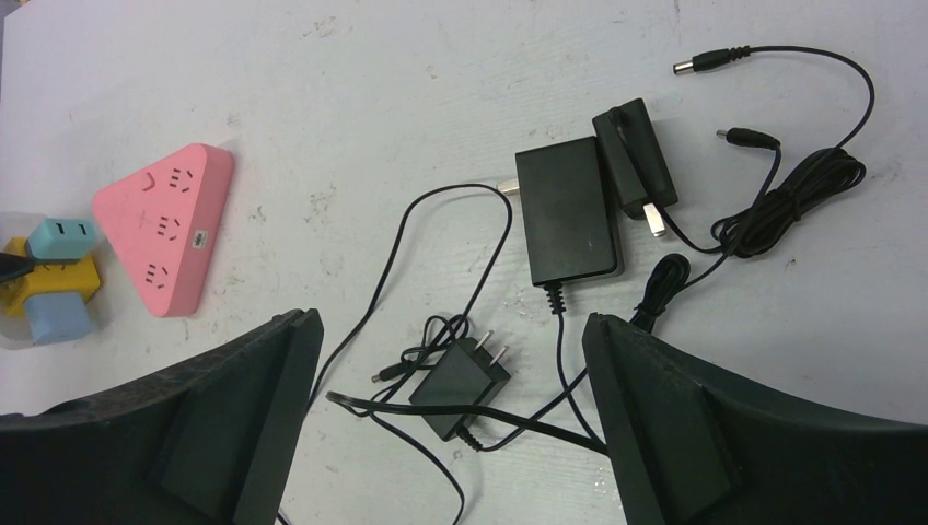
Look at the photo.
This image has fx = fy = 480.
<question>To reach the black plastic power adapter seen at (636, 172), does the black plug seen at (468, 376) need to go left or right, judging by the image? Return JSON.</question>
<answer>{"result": "right"}</answer>
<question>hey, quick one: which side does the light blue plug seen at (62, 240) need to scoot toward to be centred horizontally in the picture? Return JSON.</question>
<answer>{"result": "right"}</answer>
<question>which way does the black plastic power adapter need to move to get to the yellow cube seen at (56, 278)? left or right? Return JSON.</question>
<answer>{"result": "left"}</answer>
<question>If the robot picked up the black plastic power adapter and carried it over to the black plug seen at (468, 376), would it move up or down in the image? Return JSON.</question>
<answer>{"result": "down"}</answer>
